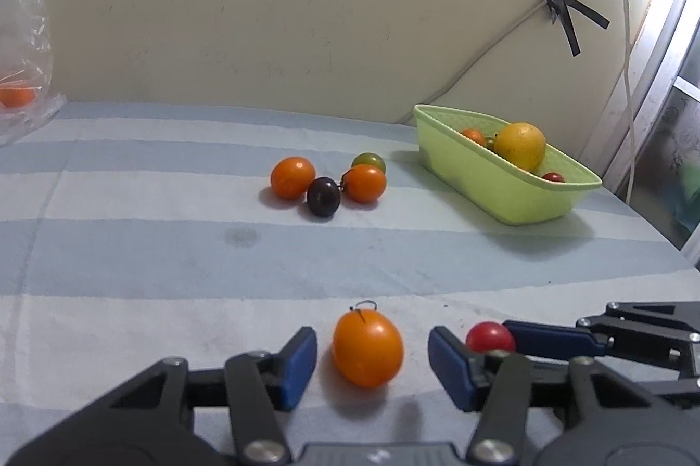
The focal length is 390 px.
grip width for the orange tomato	3.0cm
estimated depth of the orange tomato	14.3cm
